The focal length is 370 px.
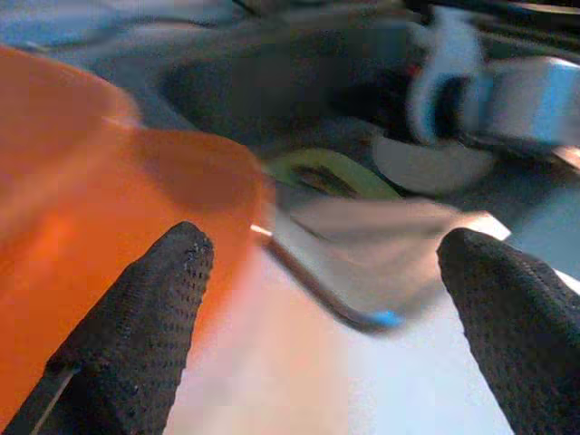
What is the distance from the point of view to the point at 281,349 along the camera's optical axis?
14.9 centimetres

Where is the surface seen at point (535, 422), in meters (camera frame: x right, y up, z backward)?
(0.042, -0.035, -0.064)

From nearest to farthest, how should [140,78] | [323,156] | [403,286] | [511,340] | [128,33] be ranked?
[511,340] → [403,286] → [140,78] → [128,33] → [323,156]

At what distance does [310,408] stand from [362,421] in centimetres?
1.9

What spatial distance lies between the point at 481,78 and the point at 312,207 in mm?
153

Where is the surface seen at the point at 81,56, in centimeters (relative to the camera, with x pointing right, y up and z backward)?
(-23.1, 17.7, -39.4)

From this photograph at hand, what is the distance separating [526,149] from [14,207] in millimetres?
313

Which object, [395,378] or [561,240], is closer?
[395,378]

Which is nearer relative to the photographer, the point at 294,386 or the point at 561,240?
the point at 294,386

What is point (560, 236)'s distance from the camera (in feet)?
0.685

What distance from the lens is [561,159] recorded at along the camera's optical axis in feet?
0.843

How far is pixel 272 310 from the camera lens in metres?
0.161

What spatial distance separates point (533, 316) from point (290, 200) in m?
0.154

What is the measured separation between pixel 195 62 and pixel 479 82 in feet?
0.977

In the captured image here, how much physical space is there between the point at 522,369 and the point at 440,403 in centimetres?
8.2

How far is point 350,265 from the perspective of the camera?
0.178 meters

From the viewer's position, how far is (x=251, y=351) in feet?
0.483

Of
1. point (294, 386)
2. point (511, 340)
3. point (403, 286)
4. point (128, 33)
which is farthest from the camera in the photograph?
point (128, 33)

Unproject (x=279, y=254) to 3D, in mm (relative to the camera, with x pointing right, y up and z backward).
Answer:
(-7, -17, -180)

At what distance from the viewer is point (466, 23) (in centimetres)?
27.1

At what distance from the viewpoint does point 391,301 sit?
16.3cm

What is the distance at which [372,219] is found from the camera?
20.6cm
